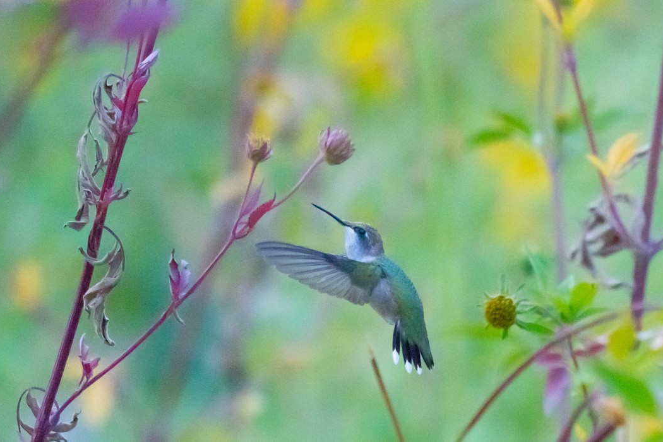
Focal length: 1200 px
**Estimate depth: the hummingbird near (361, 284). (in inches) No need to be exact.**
22 in.

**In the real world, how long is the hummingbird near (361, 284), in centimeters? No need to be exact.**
9 cm.

